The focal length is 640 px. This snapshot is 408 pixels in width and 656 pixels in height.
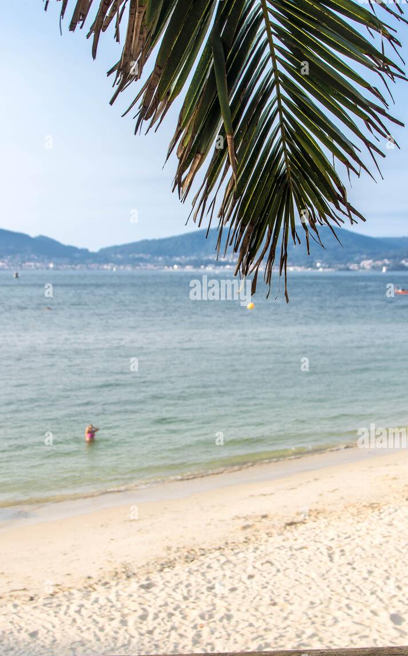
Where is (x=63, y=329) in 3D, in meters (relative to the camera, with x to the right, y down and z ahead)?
(-10.33, 0.12, 47.41)

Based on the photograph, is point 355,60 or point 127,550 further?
point 127,550

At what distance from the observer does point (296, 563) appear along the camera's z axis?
7.49 meters

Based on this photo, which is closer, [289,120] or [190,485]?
[289,120]

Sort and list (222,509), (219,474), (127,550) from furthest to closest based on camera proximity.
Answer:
(219,474)
(222,509)
(127,550)

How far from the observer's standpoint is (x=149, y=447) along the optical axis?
606 inches

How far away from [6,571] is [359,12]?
838cm

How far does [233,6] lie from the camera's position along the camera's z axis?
1515 millimetres

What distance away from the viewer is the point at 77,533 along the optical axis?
972cm

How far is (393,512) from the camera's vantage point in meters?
9.56

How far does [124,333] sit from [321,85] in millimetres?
43766

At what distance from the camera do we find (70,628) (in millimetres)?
6184

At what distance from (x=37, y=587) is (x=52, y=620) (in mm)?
1266

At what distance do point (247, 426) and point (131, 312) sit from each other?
150 ft

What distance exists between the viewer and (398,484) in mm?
11525

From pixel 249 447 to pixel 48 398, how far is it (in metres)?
9.91

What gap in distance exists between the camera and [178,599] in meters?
6.74

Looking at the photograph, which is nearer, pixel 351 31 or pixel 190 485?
pixel 351 31

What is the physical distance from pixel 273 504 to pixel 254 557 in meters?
2.81

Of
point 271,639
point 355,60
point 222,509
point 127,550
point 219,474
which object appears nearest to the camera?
point 355,60

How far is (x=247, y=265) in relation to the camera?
1.89 meters

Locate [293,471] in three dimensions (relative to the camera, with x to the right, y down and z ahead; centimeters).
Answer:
(182, 292, 1306)

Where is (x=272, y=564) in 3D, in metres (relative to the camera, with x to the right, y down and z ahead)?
(0.80, 2.77, 7.54)
